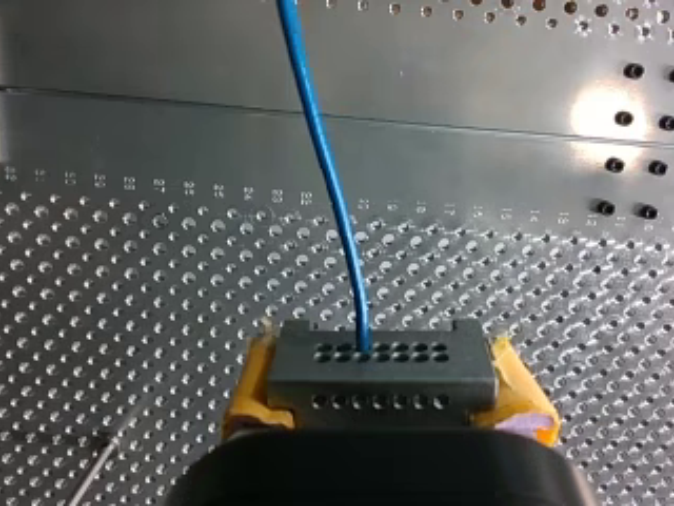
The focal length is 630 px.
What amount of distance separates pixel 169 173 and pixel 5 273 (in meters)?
0.141

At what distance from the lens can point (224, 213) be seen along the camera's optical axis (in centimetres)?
44.5

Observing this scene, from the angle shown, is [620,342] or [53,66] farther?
[620,342]

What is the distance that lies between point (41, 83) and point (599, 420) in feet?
1.522

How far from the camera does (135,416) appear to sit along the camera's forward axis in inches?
19.41

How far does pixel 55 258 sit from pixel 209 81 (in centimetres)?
16.7

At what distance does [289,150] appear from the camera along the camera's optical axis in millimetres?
431

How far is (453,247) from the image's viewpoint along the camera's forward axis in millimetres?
445

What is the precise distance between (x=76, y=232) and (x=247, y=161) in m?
0.131

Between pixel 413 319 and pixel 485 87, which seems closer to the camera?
pixel 485 87

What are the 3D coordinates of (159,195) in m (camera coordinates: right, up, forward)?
(-0.121, 0.039, 0.444)

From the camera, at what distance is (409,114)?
1.381 ft

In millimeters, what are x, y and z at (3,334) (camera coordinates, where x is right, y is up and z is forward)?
(-243, -59, 478)

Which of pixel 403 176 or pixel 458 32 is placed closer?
pixel 458 32

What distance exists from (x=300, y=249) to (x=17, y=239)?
0.642 feet

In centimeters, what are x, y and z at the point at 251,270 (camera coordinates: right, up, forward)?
(-6.1, -1.3, 45.6)

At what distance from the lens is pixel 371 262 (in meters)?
0.451

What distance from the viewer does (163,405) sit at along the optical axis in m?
0.490

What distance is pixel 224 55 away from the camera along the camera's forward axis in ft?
1.364

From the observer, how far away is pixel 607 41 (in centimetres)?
40.3

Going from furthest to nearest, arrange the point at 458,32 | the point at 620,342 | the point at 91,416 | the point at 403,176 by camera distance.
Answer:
1. the point at 91,416
2. the point at 620,342
3. the point at 403,176
4. the point at 458,32

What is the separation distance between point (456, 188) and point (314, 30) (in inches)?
5.44

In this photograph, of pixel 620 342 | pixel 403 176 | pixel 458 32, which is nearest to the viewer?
pixel 458 32
